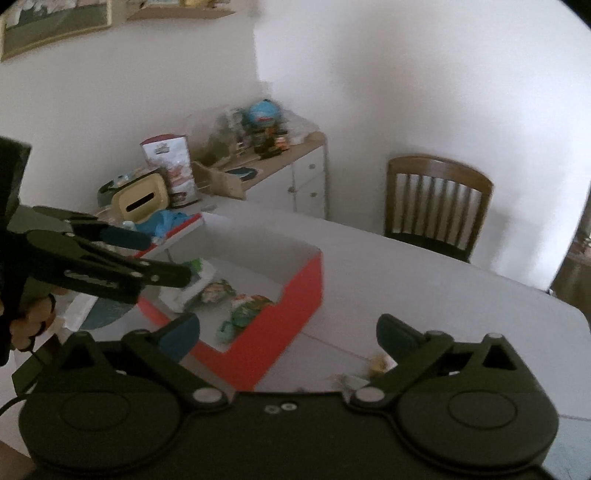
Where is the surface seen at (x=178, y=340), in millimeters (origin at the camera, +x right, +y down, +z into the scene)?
(-45, 36, 102)

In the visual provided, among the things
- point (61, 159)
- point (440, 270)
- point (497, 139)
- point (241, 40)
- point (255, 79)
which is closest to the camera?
point (440, 270)

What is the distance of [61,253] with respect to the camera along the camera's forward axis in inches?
4.60

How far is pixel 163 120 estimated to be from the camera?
846mm

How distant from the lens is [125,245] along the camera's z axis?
0.755 ft

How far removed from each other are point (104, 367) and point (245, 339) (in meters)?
0.245

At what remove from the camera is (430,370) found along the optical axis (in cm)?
6.8

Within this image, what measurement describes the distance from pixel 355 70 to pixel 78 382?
1.239m

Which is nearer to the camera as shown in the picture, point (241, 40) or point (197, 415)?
point (197, 415)

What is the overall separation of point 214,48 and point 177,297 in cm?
104.5

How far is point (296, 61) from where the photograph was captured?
1.038 meters

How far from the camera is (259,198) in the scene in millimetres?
895

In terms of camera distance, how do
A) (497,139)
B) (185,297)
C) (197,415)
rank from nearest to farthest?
(197,415)
(185,297)
(497,139)

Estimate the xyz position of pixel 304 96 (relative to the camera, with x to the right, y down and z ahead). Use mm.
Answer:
(67, -723, 1132)

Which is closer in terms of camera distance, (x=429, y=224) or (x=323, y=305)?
(x=323, y=305)

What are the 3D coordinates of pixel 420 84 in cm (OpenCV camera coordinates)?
(50.9, -65.7, 84.1)

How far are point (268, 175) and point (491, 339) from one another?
891 mm

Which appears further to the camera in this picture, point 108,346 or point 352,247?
point 352,247

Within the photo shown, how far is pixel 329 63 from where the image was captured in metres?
0.978

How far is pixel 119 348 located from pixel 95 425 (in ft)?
0.143

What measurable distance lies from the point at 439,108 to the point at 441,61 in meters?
0.198

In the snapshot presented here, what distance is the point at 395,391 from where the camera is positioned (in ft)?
0.188

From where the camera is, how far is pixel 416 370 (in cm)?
6.6
